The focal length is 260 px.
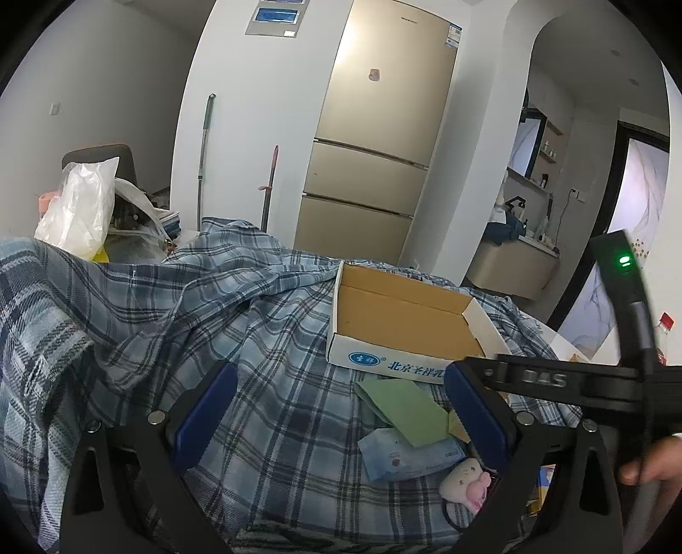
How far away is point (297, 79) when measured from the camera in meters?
1.180

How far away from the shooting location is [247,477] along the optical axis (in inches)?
5.40

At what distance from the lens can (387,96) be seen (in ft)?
2.897

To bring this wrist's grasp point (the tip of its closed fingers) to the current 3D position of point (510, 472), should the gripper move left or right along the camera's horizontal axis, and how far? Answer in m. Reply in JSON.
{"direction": "right", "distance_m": 0.043}

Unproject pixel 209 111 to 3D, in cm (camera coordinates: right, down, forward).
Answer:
(-81.6, -109.1, 119.8)

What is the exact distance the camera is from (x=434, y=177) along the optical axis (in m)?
1.505

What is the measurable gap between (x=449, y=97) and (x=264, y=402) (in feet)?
6.351

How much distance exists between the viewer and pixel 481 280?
4.898ft

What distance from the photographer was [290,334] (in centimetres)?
27.9

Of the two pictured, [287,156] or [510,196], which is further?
[510,196]

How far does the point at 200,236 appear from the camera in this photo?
0.352 metres

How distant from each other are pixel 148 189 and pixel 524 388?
375.2 centimetres

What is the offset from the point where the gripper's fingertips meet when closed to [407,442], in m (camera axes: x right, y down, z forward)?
(0.052, 0.086, 0.043)

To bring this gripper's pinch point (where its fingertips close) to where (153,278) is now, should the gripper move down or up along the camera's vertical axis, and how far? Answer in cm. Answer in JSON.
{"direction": "up", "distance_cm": 4.4}

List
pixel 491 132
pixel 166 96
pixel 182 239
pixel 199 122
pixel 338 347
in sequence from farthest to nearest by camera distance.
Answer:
1. pixel 166 96
2. pixel 199 122
3. pixel 491 132
4. pixel 182 239
5. pixel 338 347

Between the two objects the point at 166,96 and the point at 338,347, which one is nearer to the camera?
the point at 338,347

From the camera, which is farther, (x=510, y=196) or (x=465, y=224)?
(x=510, y=196)

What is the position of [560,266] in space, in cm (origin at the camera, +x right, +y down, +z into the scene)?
(175.5, -16.4, 154.9)

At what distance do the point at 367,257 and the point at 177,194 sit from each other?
1.342m

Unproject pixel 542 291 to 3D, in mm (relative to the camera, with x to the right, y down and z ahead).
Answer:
(1684, 32, 1720)

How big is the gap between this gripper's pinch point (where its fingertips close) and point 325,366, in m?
0.143

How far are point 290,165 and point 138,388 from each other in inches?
61.50

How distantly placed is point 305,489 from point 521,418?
0.516 ft

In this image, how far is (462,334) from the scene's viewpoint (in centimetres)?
37.8

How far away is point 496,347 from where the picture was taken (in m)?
0.318

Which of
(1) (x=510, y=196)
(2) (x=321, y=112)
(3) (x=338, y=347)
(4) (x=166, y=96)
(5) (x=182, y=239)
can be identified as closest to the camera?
(3) (x=338, y=347)

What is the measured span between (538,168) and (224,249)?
90.98 inches
